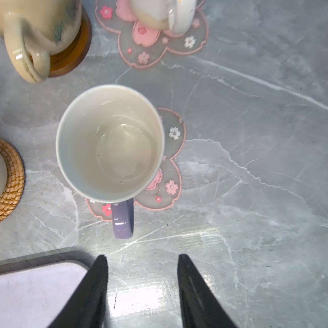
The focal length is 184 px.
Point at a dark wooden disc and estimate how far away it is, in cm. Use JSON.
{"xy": [82, 43], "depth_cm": 23.6}
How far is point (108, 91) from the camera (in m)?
0.154
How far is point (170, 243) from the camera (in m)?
0.223
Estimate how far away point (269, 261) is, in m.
0.217
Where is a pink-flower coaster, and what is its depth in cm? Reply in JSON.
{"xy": [150, 54], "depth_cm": 24.2}
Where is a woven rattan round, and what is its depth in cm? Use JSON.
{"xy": [12, 182], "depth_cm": 23.1}
